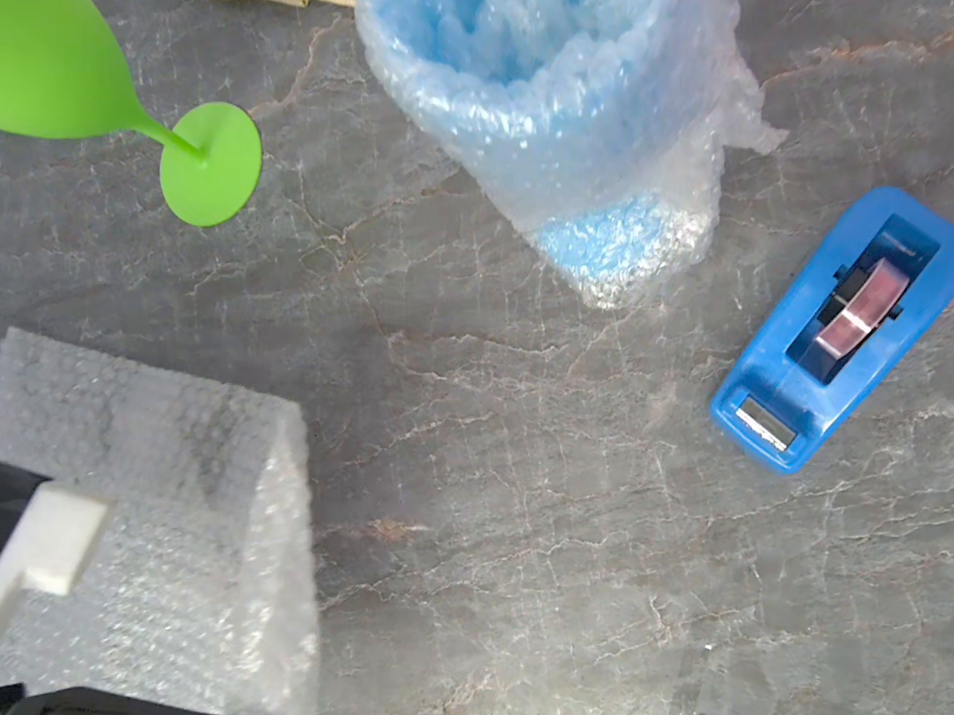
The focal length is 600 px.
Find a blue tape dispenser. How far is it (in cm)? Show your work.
Location: (883, 276)
Edge pixels: (789, 291), (891, 369)
Span in the image = sqrt((891 - 789)^2 + (369 - 291)^2) = 128 px
Real span ≈ 5.1 cm
Depth = focal length * real span / span in the image = 600 * 5.1 / 128 = 23.9 cm
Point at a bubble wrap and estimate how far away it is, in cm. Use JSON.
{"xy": [545, 17], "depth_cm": 18.7}
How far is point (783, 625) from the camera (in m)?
0.291
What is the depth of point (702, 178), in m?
0.249
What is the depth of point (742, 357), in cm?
27.5
